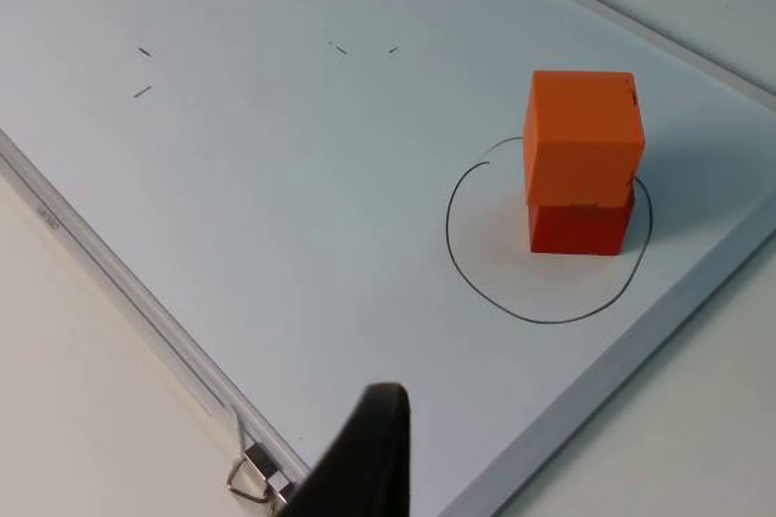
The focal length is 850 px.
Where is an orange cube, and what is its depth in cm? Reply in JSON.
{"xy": [582, 135], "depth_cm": 40.1}
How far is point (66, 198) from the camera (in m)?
0.51
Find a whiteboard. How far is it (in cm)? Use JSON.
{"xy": [260, 66], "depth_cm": 58.2}
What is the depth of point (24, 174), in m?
0.52
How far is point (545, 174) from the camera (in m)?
0.42
